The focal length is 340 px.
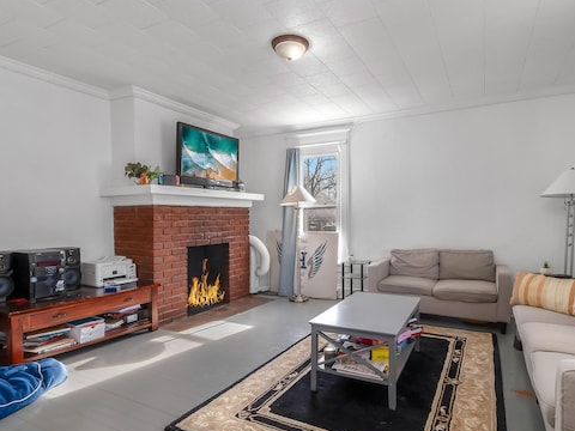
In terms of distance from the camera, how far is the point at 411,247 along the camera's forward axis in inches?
169

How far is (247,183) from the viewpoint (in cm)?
574

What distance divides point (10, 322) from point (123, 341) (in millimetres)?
909

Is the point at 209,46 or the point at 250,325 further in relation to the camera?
the point at 250,325

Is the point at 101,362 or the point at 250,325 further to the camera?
the point at 250,325

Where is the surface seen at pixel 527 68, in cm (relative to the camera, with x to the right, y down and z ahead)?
(229, -140, 301)

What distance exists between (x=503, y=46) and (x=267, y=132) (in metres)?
3.50

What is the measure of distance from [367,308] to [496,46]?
237cm

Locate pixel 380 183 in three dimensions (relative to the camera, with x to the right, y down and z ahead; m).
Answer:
(1.29, -0.43, 4.53)

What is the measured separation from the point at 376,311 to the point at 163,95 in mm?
3349

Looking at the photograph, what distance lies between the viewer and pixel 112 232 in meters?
4.10

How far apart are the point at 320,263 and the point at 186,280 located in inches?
71.3

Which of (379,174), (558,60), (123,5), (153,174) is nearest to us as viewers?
(123,5)

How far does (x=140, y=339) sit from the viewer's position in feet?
11.1

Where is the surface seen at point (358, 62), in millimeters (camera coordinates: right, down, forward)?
(645, -1353, 2977)

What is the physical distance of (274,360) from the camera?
2.72 meters

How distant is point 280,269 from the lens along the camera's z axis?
513cm

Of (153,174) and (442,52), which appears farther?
(153,174)

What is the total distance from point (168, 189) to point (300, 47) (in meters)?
2.04

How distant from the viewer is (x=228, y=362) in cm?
277

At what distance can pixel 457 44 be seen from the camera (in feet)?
8.57

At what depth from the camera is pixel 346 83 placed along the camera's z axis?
345cm

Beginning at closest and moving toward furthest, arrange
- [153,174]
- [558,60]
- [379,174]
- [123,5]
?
[123,5], [558,60], [153,174], [379,174]
